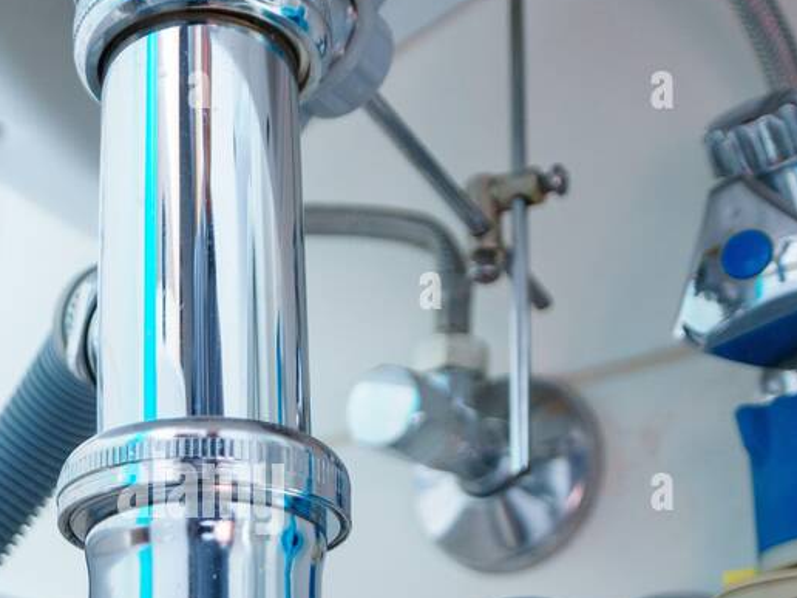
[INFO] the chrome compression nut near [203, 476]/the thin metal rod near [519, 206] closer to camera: the chrome compression nut
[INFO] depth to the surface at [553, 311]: 56.6 centimeters
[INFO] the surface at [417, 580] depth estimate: 57.9 centimeters
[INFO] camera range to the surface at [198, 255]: 36.6 centimeters
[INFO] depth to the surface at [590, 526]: 54.4 centimeters
